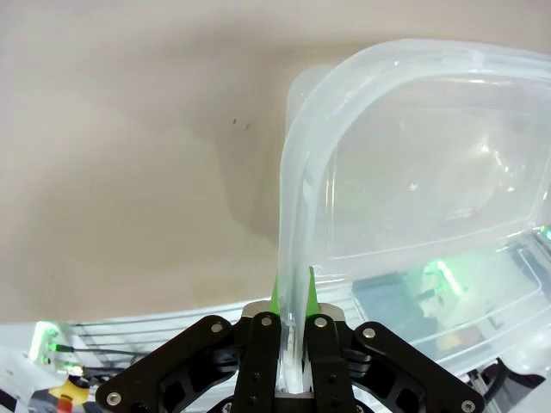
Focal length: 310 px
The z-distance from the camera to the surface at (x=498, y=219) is 247 mm.
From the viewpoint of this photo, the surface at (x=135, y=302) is 245 mm away.
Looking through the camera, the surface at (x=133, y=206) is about 197 mm away.
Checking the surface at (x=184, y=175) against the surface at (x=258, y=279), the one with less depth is the surface at (x=184, y=175).
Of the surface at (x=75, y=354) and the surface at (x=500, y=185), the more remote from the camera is the surface at (x=75, y=354).
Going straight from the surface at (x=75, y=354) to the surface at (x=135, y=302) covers 346 mm.
